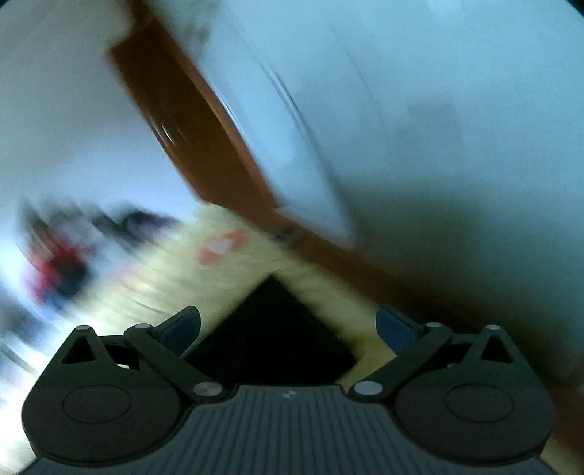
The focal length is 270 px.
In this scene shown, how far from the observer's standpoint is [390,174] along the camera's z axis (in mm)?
461

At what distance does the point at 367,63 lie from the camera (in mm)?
305

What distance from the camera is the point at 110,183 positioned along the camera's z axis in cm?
192.2

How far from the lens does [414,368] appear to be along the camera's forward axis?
62 mm

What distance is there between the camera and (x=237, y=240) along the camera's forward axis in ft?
1.18

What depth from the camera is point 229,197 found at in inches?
91.30

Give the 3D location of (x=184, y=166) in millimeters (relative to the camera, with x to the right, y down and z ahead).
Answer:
(-882, -661, 2096)

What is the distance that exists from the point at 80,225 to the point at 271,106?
1820mm

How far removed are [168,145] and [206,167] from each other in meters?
0.38

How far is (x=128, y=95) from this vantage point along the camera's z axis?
174.9 centimetres

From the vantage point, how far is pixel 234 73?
0.74 meters

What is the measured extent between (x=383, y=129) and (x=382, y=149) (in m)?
0.05

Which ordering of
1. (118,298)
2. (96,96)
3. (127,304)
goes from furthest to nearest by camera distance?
1. (96,96)
2. (118,298)
3. (127,304)

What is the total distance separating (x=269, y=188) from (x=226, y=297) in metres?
1.19

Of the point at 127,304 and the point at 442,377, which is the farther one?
the point at 127,304

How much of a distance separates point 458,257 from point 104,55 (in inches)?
108.56

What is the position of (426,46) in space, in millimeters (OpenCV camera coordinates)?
(148, -215, 209)

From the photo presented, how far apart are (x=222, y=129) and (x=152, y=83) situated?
0.77 meters

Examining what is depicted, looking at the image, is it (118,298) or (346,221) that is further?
(346,221)

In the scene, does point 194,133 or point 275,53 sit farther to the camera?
point 194,133

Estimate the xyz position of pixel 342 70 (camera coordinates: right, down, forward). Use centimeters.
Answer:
(8.2, -27.4, 36.0)

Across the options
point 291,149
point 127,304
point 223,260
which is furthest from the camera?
point 291,149

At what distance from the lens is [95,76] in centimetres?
155.1
